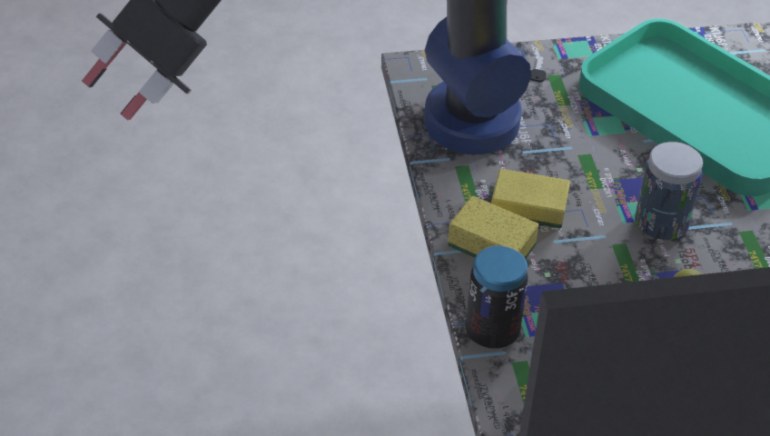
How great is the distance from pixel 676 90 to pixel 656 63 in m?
0.06

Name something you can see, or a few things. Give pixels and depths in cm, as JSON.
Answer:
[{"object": "tray", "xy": [687, 99], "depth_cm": 198.8}, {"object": "jar", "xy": [668, 191], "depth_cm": 173.3}]

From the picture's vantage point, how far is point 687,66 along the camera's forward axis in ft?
6.69

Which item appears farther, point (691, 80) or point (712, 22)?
point (712, 22)

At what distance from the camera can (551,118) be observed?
1.96 meters

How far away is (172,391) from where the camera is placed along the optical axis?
2.46m

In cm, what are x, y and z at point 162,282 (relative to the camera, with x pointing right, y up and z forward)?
(-40.8, -11.8, 263.8)

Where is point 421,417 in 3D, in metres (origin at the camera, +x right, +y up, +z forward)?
(0.062, -0.339, 2.437)

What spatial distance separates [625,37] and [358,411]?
0.81m

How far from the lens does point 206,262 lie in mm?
2675

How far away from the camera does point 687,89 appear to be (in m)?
2.00

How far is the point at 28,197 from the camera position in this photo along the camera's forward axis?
2783mm

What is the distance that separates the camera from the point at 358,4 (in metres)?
3.25

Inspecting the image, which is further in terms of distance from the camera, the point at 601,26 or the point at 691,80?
the point at 601,26

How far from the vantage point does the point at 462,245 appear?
69.47 inches

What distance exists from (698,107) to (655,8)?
1346 millimetres

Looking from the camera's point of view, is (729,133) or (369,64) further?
(369,64)

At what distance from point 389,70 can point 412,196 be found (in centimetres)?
81.4
